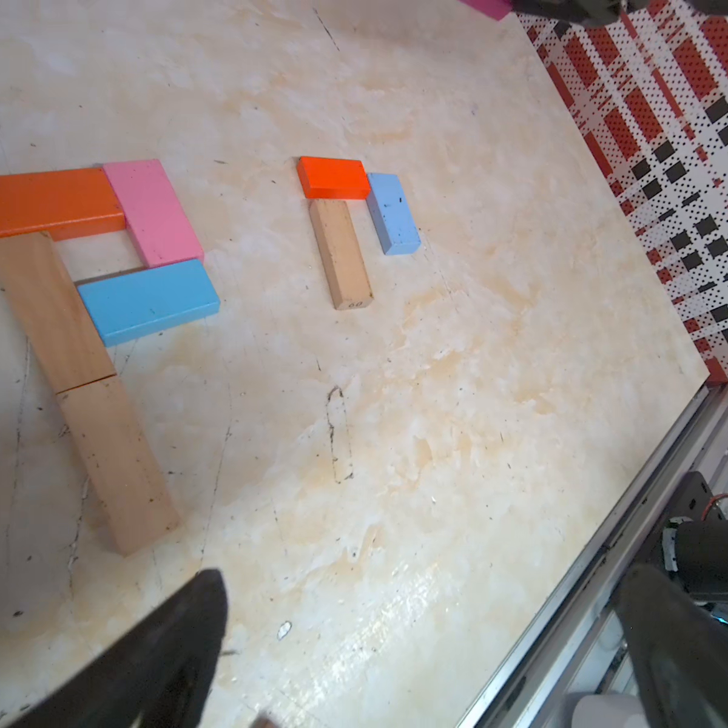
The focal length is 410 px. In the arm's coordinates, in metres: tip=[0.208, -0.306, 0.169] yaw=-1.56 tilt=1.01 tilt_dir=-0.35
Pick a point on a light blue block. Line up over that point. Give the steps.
Light blue block: at (136, 304)
Going straight down, the gripper lands at: (277, 579)
Gap right in the image ≈ -0.093 m
Gap up in the image ≈ 0.119 m
Image right, in the arm's axes = (cos(yaw), sin(yaw)) = (cos(-1.56), sin(-1.56)) = (0.011, -1.000)
Image up, in the arm's axes = (-sin(yaw), cos(yaw)) = (1.000, 0.011)
Move = gap right × image right + gap up × image up = -0.093 × (0.011, -1.000) + 0.119 × (1.000, 0.011) = (0.118, 0.094) m
Goal = tip + move = (0.208, -0.306) + (0.118, 0.094) = (0.326, -0.212) m
Length of the move = √(0.118² + 0.094²) = 0.151 m
Lined up before moving (within 0.02 m)? 0.151 ≥ 0.02, so no
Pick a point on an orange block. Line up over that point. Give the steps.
Orange block: at (67, 203)
Going straight down, the gripper lands at: (277, 579)
Gap right in the image ≈ -0.133 m
Gap up in the image ≈ 0.161 m
Image right, in the arm's axes = (cos(yaw), sin(yaw)) = (cos(-1.56), sin(-1.56)) = (0.011, -1.000)
Image up, in the arm's axes = (-sin(yaw), cos(yaw)) = (1.000, 0.011)
Move = gap right × image right + gap up × image up = -0.133 × (0.011, -1.000) + 0.161 × (1.000, 0.011) = (0.160, 0.135) m
Goal = tip + move = (0.208, -0.306) + (0.160, 0.135) = (0.368, -0.171) m
Length of the move = √(0.160² + 0.135²) = 0.209 m
Lined up before moving (within 0.02 m)? 0.209 ≥ 0.02, so no
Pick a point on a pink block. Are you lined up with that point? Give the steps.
Pink block: at (160, 229)
Going straight down, the gripper lands at: (277, 579)
Gap right in the image ≈ -0.092 m
Gap up in the image ≈ 0.164 m
Image right, in the arm's axes = (cos(yaw), sin(yaw)) = (cos(-1.56), sin(-1.56)) = (0.011, -1.000)
Image up, in the arm's axes = (-sin(yaw), cos(yaw)) = (1.000, 0.011)
Move = gap right × image right + gap up × image up = -0.092 × (0.011, -1.000) + 0.164 × (1.000, 0.011) = (0.163, 0.094) m
Goal = tip + move = (0.208, -0.306) + (0.163, 0.094) = (0.371, -0.212) m
Length of the move = √(0.163² + 0.094²) = 0.188 m
Lined up (within 0.02 m)? 0.188 ≥ 0.02, so no
